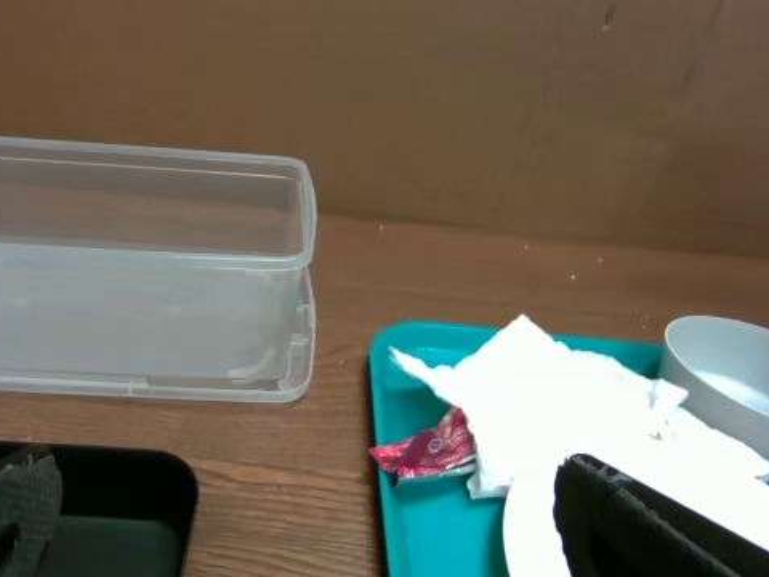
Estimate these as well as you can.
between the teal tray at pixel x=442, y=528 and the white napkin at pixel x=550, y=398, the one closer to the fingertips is the teal tray.
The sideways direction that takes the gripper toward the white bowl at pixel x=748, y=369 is right.
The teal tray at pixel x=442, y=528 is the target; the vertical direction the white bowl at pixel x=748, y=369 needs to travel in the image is down.
